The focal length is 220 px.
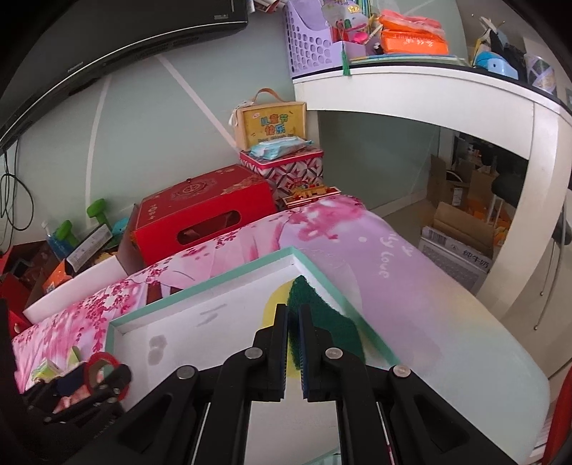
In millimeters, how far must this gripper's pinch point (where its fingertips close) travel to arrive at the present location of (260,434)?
126

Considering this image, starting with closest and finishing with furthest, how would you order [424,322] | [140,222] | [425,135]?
[424,322] → [140,222] → [425,135]

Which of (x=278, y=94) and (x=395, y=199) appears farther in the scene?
(x=395, y=199)

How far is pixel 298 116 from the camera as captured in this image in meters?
0.58

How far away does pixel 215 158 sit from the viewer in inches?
25.01

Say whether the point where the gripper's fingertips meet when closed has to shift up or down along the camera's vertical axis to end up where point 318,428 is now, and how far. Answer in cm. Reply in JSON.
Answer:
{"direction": "down", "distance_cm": 11.4}

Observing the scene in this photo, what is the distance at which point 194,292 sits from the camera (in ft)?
0.87

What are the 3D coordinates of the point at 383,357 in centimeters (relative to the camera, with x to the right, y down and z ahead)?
(8.5, 9.6, 17.2)

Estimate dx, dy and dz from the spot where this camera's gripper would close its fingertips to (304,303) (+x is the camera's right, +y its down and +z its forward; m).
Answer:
(0.007, -0.006, 0.001)

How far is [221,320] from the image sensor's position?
0.819 feet

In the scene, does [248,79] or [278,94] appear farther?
[278,94]

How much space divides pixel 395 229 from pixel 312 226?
918mm

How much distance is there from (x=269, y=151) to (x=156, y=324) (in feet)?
1.50

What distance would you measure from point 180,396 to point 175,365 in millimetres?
196

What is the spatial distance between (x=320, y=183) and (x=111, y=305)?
0.62m

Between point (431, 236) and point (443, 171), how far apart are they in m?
1.04

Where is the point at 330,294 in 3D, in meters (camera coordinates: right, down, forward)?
(0.045, 0.047, 0.242)

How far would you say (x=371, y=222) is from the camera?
0.36 m

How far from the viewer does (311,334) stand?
91mm

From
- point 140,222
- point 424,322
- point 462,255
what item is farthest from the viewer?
point 140,222

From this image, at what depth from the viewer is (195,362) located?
8.12 inches

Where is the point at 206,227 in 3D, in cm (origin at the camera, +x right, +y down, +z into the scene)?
(-18.5, -5.6, 46.0)

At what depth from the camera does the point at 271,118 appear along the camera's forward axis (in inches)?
21.70

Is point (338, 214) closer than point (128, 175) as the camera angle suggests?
Yes

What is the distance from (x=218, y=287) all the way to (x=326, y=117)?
0.77 metres

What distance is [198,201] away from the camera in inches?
17.92

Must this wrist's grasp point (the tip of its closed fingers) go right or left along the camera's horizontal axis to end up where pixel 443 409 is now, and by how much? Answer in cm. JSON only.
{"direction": "right", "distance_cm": 4.7}
